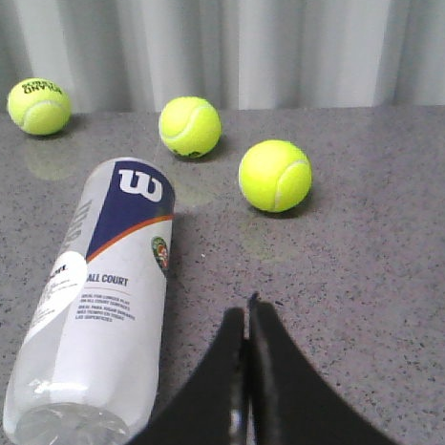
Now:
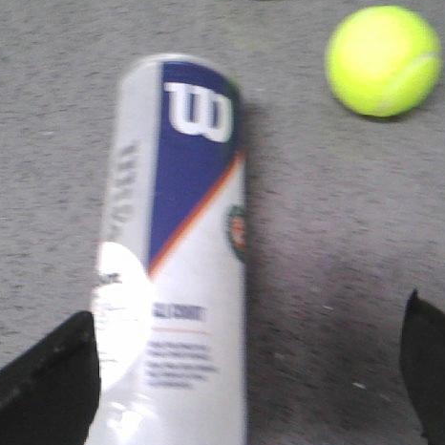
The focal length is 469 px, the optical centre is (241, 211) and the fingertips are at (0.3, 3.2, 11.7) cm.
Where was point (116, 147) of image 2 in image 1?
[77, 208]
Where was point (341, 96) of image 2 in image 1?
[247, 195]
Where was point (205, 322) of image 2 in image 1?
[127, 287]
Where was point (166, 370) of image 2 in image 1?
[93, 309]
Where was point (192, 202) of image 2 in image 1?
[127, 225]
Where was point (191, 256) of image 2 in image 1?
[122, 251]
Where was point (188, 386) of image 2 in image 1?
[109, 320]
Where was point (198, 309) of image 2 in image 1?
[122, 279]
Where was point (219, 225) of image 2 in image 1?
[147, 242]
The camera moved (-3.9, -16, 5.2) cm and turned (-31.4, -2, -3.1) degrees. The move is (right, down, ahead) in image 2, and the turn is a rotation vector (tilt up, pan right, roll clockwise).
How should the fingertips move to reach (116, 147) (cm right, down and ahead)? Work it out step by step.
Same point in image 1: (77, 208)
Lens distortion: small
Corrected for the turn = (77, 208) rotated by (31.4, 2, 3.1) degrees = (76, -88)
Parallax in y = -88 - 147 = -235 px
Pixels from centre = -88 - 211 = -299 px
Depth = (focal length * move down - pixels from centre * move ahead) / parallax = (469 * (-16) - (-299) * 5.2) / (-235) = (-7504 - (-1554.8)) / (-235) = -5949.2 / (-235) = 25.3 cm
Right of the camera = (x - centre x) * depth / focal length = (116 - 241) * 25.3 / 469 = -6.7 cm
Down from the camera = (y - centre y) * depth / focal length = (147 - 211) * 25.3 / 469 = -3.5 cm
Offset = (right, down, depth) - fingertips = (-6.7, -3.5, 25.3) - (0.3, 3.2, 11.7) = (-7.0, -6.7, 13.6) cm
Would closing now pinch that exact spot? no
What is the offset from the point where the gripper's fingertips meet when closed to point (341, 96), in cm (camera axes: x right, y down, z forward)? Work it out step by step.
Same point in image 1: (247, 195)
Lens distortion: small
Corrected for the turn = (247, 195) rotated by (31.4, 2, 3.1) degrees = (276, -97)
Parallax in y = -97 - 96 = -193 px
Pixels from centre = -97 - 211 = -308 px
Depth = (focal length * move down - pixels from centre * move ahead) / parallax = (469 * (-16) - (-308) * 5.2) / (-193) = (-7504 - (-1601.6)) / (-193) = -5902.4 / (-193) = 30.6 cm
Right of the camera = (x - centre x) * depth / focal length = (341 - 241) * 30.6 / 469 = 6.5 cm
Down from the camera = (y - centre y) * depth / focal length = (96 - 211) * 30.6 / 469 = -7.5 cm
Offset = (right, down, depth) - fingertips = (6.5, -7.5, 30.6) - (0.3, 3.2, 11.7) = (6.2, -10.7, 18.9) cm
Would closing now pinch that exact spot? no
